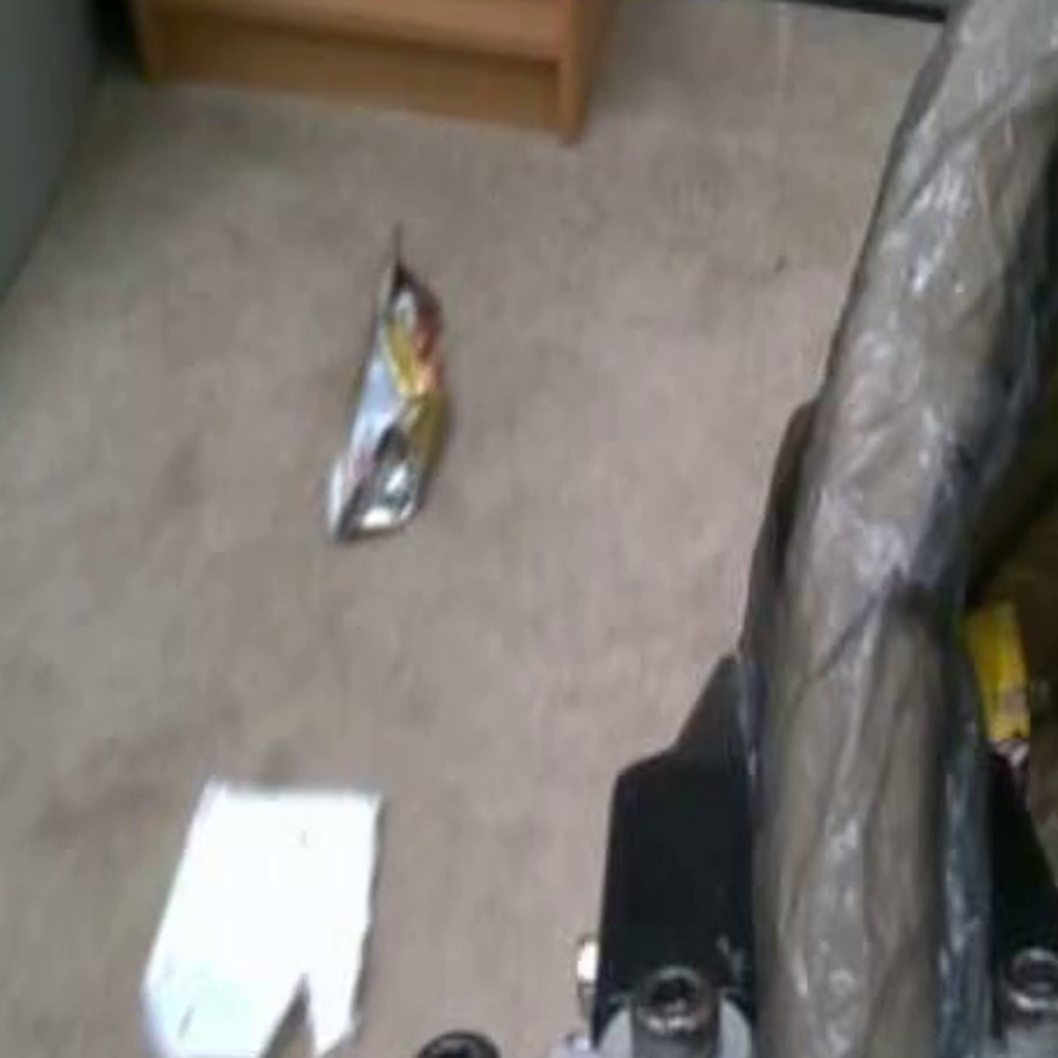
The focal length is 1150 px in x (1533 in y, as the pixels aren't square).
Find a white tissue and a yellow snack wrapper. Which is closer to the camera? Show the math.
White tissue: pixel (265, 952), depth ≈ 56.8 cm
Yellow snack wrapper: pixel (388, 418), depth ≈ 77.1 cm
Depths: 56.8 < 77.1
Closer to the camera: white tissue
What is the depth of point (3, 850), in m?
0.586
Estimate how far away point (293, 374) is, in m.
0.827
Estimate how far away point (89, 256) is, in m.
0.877
